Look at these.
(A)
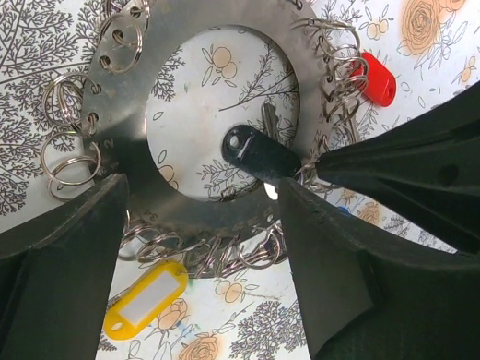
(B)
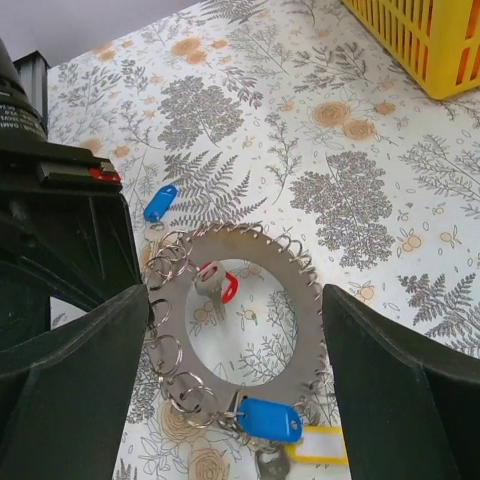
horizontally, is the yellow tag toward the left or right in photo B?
right

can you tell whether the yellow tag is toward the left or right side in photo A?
left

